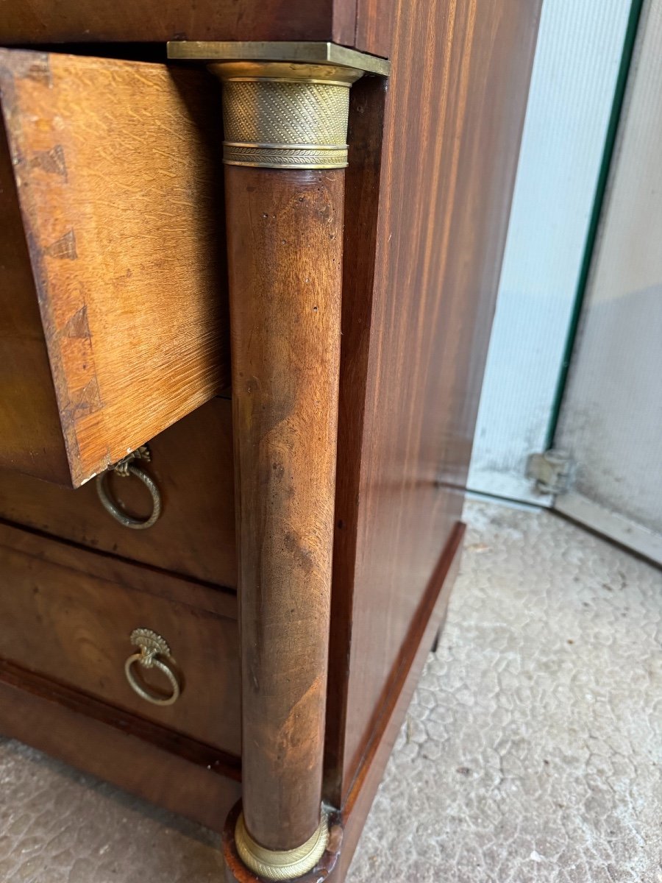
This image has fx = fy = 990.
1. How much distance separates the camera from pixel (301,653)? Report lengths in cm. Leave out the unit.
74.3
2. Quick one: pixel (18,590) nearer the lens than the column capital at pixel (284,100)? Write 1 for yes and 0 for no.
0
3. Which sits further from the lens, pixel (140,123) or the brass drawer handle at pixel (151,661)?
brass drawer handle at pixel (151,661)
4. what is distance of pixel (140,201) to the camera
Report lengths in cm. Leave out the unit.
57.2
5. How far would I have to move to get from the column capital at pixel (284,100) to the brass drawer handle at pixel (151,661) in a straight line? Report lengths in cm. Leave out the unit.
55.0
